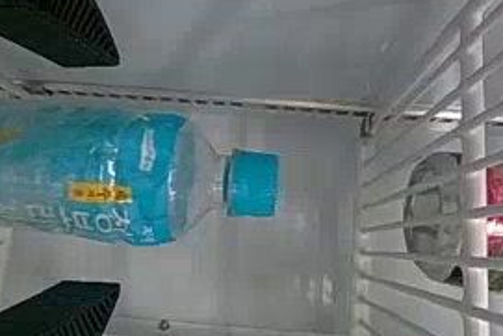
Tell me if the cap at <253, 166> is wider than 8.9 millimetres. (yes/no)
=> Yes.
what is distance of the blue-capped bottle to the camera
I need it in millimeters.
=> 160
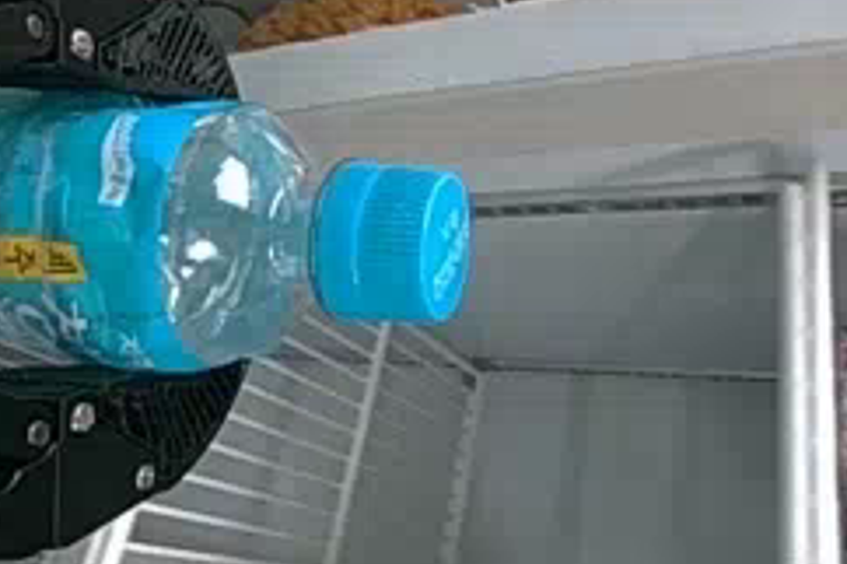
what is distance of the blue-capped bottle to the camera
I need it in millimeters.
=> 137
